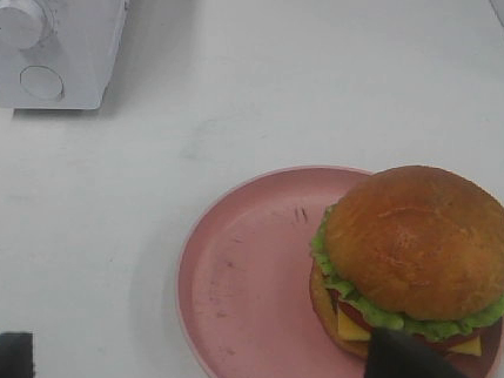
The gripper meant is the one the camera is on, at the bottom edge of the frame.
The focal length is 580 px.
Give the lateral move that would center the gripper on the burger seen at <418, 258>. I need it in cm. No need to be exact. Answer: Right by 12 cm.
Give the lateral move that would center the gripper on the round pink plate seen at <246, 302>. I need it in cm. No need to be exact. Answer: Right by 4 cm.
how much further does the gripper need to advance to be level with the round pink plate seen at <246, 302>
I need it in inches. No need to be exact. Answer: 10 in.
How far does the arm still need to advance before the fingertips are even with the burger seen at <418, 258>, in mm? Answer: 178 mm.
